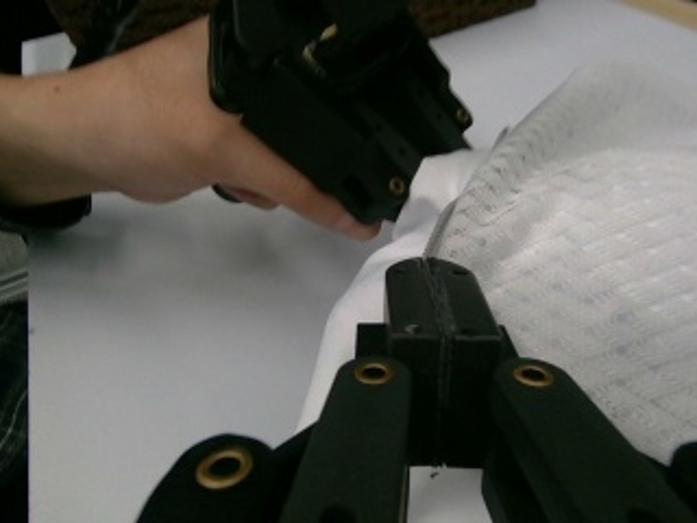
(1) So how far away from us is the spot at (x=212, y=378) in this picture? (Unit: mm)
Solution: The spot at (x=212, y=378) sits about 216 mm away.
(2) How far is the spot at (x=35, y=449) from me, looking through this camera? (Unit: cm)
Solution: The depth is 20.7 cm.
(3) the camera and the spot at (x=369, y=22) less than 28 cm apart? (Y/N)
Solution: Y.
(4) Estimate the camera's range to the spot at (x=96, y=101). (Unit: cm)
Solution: I'd say 17.4 cm.
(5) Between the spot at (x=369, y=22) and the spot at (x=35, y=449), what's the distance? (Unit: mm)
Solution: I get 214 mm.
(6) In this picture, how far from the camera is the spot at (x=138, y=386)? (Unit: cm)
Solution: Estimated at 21.9 cm.
